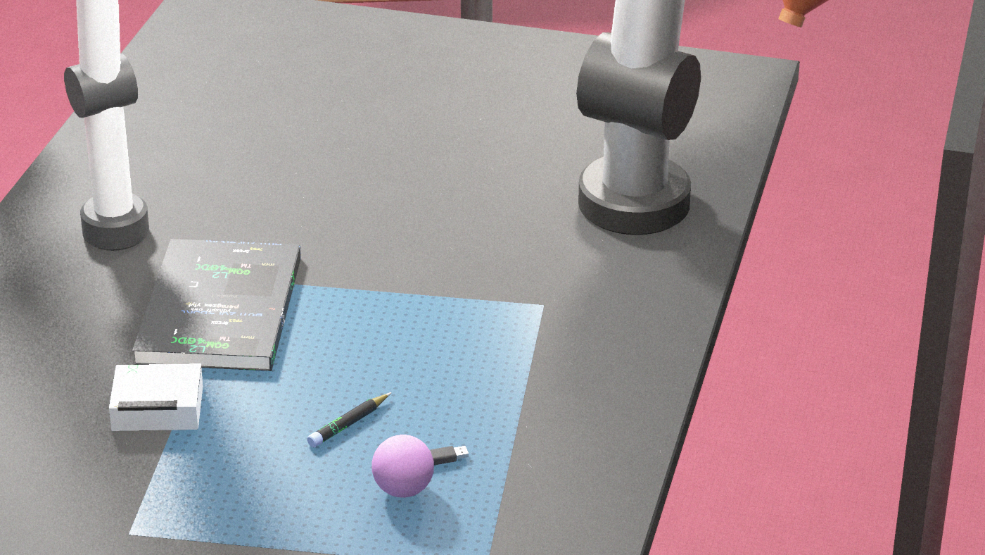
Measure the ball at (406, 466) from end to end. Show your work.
True span ~ 5.6 cm
Opposite edges: (371, 466), (433, 466)
Apparent span = 433 - 371 = 62 px
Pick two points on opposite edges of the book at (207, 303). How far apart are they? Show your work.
True span ~ 14.0 cm
Opposite edges: (149, 301), (287, 308)
Apparent span = sqrt((287 - 149)**2 + (308 - 301)**2) = 138 px
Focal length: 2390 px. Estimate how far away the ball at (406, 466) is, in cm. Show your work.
Depth = focal length * true span / apparent span = 2390 * 5.6 / 62 = 215.9 cm
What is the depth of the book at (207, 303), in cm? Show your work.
Depth = focal length * true span / apparent span = 2390 * 14.0 / 138 = 242.5 cm
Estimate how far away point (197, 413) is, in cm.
225.5
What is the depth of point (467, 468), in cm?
221.3
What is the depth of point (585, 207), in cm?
255.7
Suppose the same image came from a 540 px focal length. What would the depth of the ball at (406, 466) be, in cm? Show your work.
Depth = focal length * true span / apparent span = 540 * 5.6 / 62 = 48.8 cm
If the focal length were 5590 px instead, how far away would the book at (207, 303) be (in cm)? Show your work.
Depth = focal length * true span / apparent span = 5590 * 14.0 / 138 = 567.1 cm
